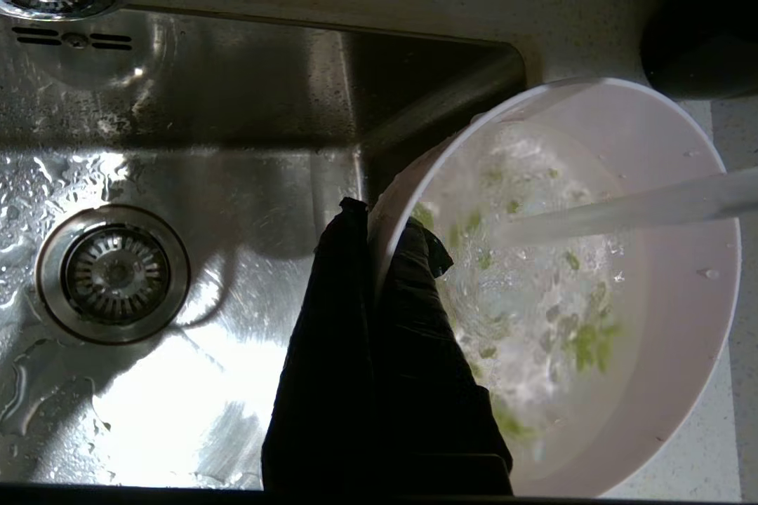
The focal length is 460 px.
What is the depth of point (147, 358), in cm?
38.5
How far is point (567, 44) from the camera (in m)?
0.29
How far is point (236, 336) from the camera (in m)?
0.41
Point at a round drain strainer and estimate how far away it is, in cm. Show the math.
Location: (114, 271)
Endpoints: (113, 205), (113, 343)
Apparent size = 343 − 205 = 138 px
Physical size ≈ 11.3 cm
Distance = focal length × physical size / apparent size = 460 × 11.3 / 138 = 37.7 cm
